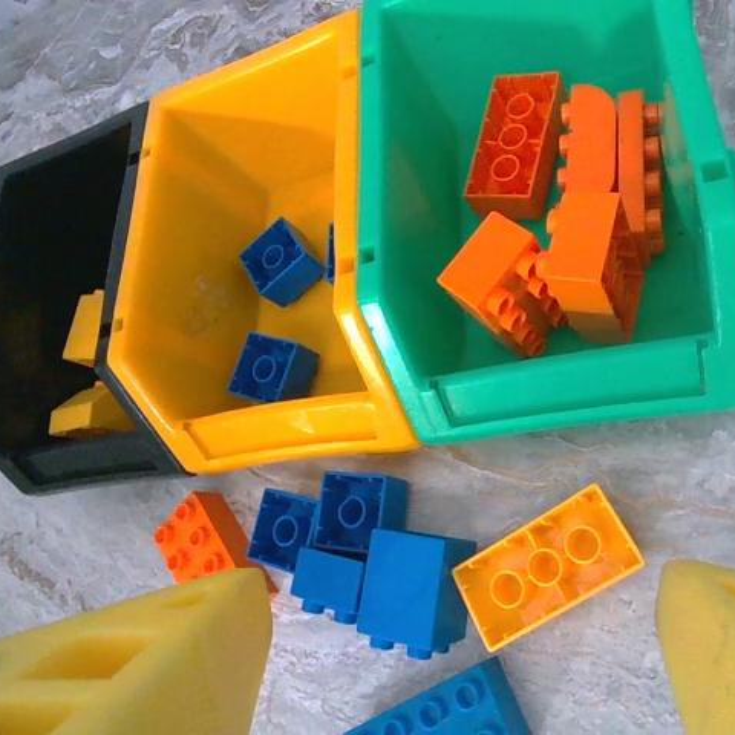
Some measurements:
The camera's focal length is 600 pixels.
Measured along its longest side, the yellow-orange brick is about 64 millimetres.
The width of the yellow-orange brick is 32 millimetres.
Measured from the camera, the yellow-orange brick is 216 millimetres away.
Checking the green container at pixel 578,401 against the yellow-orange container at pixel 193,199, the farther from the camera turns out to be the yellow-orange container.
